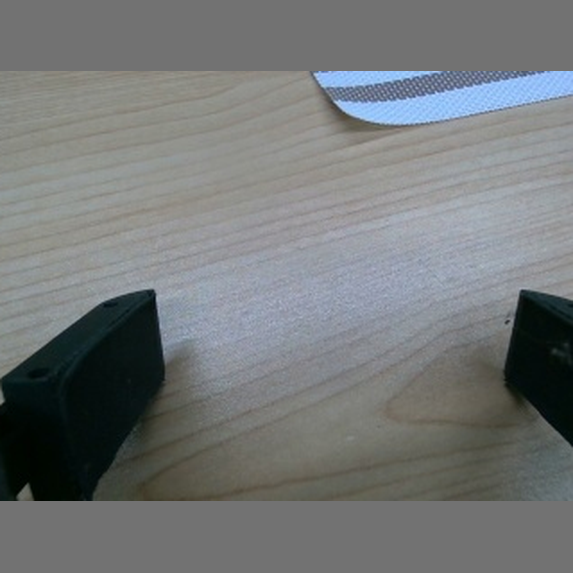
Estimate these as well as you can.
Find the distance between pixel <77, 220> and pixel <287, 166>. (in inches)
2.7 inches
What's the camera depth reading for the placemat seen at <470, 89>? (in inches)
5.8 inches
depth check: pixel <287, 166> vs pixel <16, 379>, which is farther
pixel <287, 166>
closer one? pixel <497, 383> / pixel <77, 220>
pixel <497, 383>
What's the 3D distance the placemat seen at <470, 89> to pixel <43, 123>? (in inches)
6.3 inches
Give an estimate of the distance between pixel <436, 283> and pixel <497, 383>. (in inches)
1.2 inches
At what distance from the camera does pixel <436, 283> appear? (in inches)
4.4 inches
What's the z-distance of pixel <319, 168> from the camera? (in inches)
5.1 inches
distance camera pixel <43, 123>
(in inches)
5.5 inches
